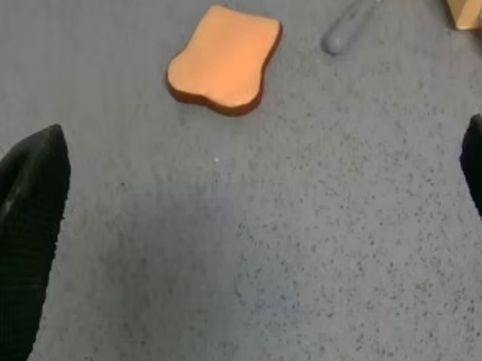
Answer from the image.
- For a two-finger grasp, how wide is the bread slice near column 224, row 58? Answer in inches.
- around 3.2 inches
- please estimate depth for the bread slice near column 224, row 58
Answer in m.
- around 0.526 meters
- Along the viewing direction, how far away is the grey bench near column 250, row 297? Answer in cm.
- around 44.1 centimeters
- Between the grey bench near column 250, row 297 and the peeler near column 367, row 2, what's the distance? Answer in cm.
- around 32.6 centimeters
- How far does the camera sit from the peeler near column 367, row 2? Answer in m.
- around 0.554 meters
